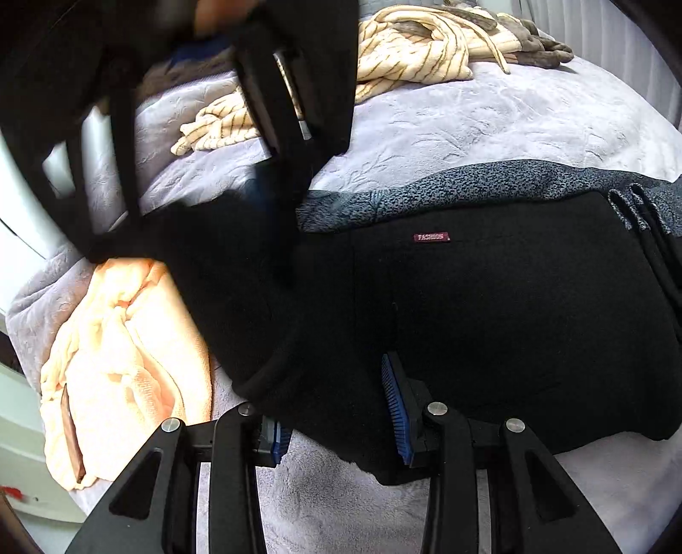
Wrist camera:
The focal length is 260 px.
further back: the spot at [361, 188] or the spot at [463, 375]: spot at [361, 188]
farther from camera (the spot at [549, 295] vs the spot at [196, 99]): spot at [196, 99]
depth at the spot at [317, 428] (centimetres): 12.3
